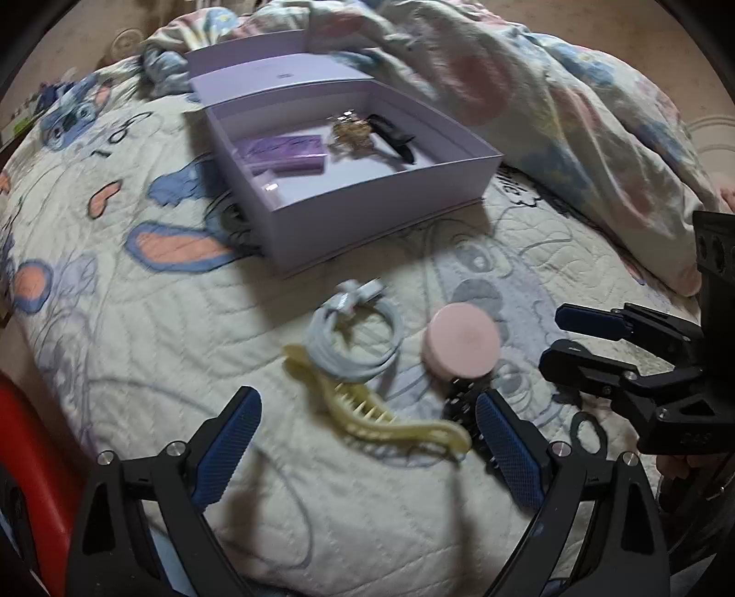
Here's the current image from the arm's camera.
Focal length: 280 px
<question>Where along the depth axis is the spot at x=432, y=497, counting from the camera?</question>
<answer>12.0 centimeters</answer>
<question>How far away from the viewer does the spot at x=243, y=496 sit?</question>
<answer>10.6 centimeters</answer>
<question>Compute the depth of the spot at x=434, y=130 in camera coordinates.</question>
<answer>26.6 centimeters</answer>
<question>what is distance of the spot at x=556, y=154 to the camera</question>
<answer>28.2 centimeters</answer>
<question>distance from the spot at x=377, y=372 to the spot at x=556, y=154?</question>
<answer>38.8 centimeters</answer>
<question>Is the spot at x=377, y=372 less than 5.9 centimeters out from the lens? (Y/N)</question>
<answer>N</answer>
